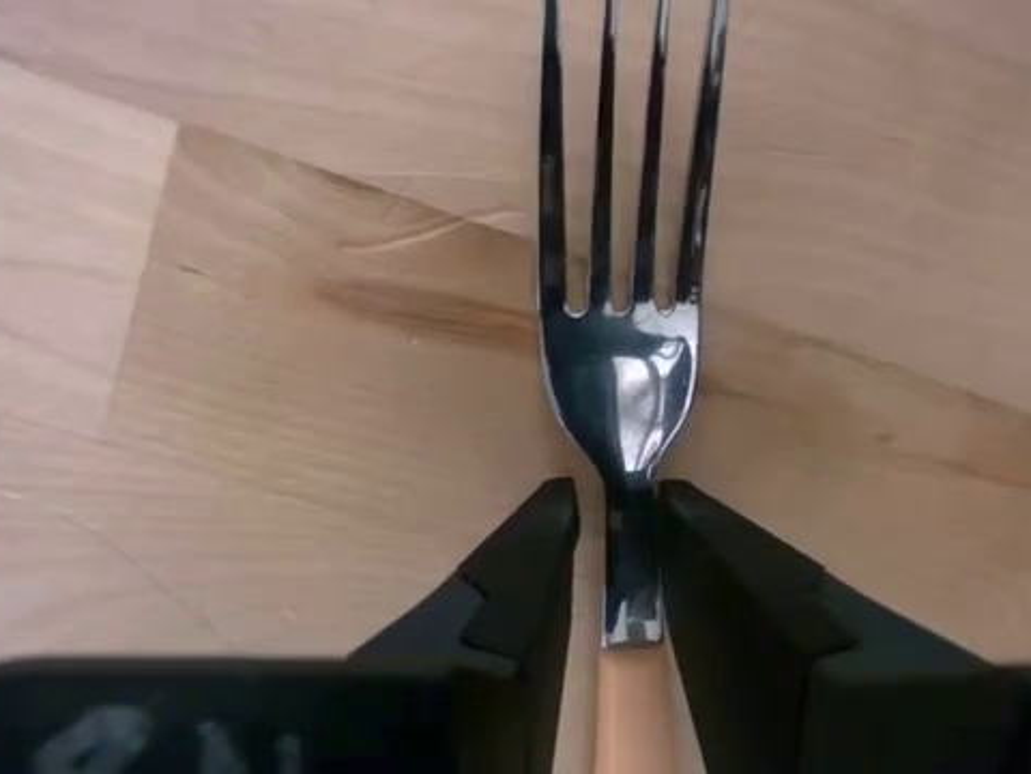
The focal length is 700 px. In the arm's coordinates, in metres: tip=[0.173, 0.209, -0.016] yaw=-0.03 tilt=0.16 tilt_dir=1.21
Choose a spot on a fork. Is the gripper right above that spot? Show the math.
Fork: pixel (623, 323)
Spot straight below the gripper: (621, 507)
Gap right in the image: about -0.001 m
Gap up in the image: about 0.029 m
Image right, in the arm's axes = (cos(yaw), sin(yaw)) = (cos(-0.03), sin(-0.03)) = (1.000, -0.030)
Image up, in the arm's axes = (-sin(yaw), cos(yaw)) = (0.030, 1.000)
Move = gap right * image right + gap up * image up = -0.001 * (1.000, -0.030) + 0.029 * (0.030, 1.000) = (0.000, 0.029) m
New position = tip + move = (0.173, 0.209) + (0.000, 0.029) = (0.173, 0.238) m
Distance to move = sqrt(0.000^2 + 0.029^2) = 0.029 m
Lined up (within 0.02 m)? 0.029 >= 0.02, so no
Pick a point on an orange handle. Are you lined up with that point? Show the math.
Orange handle: pixel (632, 721)
Spot straight below the gripper: (621, 507)
Gap right in the image: about 0.002 m
Gap up in the image: about -0.036 m
Image right, in the arm's axes = (cos(yaw), sin(yaw)) = (cos(-0.03), sin(-0.03)) = (1.000, -0.030)
Image up, in the arm's axes = (-sin(yaw), cos(yaw)) = (0.030, 1.000)
Move = gap right * image right + gap up * image up = 0.002 * (1.000, -0.030) + (-0.036) * (0.030, 1.000) = (0.001, -0.036) m
New position = tip + move = (0.173, 0.209) + (0.001, -0.036) = (0.174, 0.173) m
Distance to move = sqrt(0.001^2 + (-0.036)^2) = 0.036 m
Lined up (within 0.02 m)? 0.036 >= 0.02, so no
